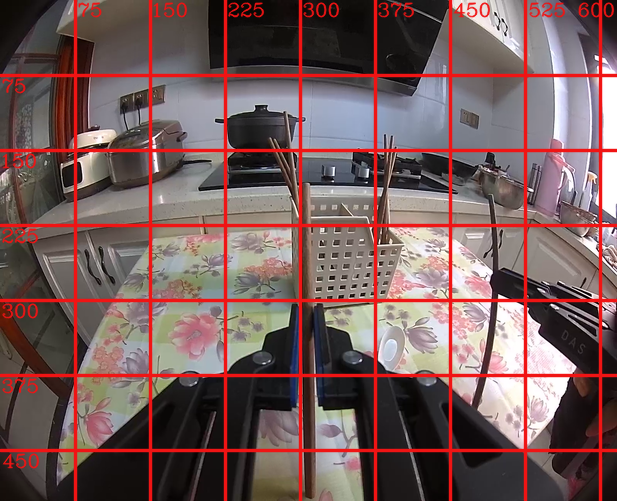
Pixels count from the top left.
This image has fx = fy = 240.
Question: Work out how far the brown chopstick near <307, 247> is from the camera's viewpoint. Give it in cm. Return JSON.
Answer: {"answer_cm": 12.5}

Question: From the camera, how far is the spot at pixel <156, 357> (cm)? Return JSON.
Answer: {"answer_cm": 24.5}

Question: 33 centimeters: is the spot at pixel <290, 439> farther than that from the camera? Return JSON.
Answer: {"answer": false}

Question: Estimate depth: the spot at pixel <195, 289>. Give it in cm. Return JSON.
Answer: {"answer_cm": 37.0}

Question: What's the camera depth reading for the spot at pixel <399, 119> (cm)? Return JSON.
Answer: {"answer_cm": 100.4}

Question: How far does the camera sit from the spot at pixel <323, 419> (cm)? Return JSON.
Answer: {"answer_cm": 20.2}

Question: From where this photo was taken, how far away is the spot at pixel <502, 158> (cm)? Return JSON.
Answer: {"answer_cm": 118.6}

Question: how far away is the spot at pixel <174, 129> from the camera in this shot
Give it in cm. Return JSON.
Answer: {"answer_cm": 67.5}

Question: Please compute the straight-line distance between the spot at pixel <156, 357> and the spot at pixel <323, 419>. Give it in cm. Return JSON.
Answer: {"answer_cm": 22.2}

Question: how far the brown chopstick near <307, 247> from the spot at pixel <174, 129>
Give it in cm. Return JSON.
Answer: {"answer_cm": 85.2}

